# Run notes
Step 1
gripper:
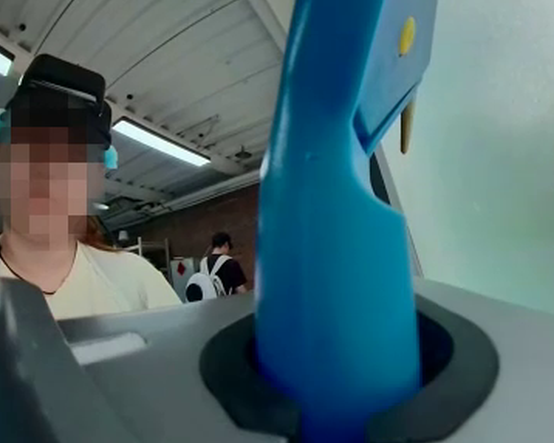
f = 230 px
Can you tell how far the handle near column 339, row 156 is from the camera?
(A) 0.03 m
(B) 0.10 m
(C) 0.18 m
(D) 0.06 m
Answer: D
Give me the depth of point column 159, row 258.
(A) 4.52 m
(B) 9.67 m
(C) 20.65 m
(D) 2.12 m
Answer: A
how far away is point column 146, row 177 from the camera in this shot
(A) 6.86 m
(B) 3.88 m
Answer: B
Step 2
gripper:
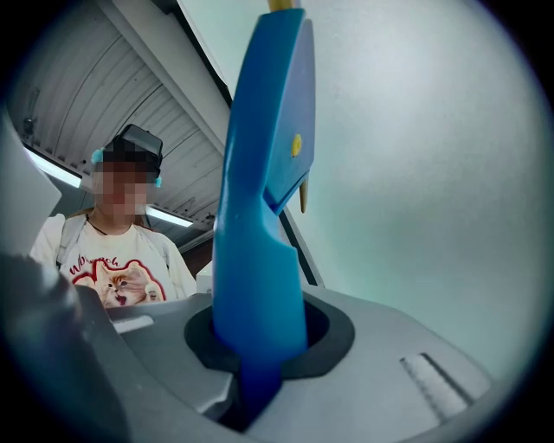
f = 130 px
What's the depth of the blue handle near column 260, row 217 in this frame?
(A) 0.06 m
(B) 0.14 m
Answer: A
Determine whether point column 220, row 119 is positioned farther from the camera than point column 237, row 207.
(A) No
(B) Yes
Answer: B
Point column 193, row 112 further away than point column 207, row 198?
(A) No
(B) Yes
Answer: A
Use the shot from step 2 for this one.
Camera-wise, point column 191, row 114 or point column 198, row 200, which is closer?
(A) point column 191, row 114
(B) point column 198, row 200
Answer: A
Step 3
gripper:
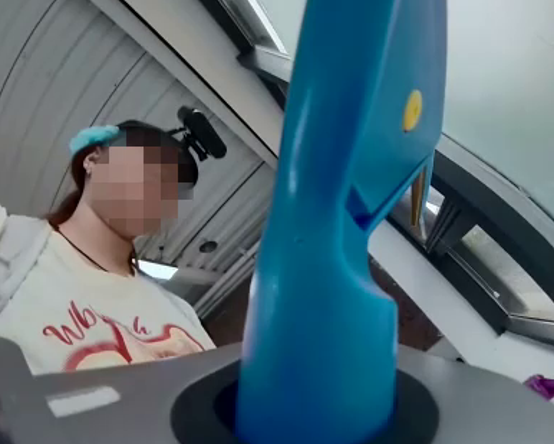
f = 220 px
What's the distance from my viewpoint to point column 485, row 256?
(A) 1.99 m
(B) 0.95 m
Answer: B
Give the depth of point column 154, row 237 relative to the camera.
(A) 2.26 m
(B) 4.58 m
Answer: A
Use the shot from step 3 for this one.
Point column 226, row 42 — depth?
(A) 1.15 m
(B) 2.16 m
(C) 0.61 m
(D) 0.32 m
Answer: A
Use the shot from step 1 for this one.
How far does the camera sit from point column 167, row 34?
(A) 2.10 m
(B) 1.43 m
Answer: B
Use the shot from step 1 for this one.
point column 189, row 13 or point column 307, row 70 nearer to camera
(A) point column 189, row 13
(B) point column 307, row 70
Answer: B
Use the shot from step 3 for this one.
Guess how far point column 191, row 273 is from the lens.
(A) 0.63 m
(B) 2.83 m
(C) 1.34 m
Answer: B
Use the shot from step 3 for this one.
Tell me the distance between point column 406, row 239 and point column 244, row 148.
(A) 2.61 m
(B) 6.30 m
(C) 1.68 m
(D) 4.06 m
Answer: C
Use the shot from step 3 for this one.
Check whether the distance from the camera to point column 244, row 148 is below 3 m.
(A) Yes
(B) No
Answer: A
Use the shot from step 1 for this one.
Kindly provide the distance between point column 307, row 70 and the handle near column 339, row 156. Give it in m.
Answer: 0.03 m
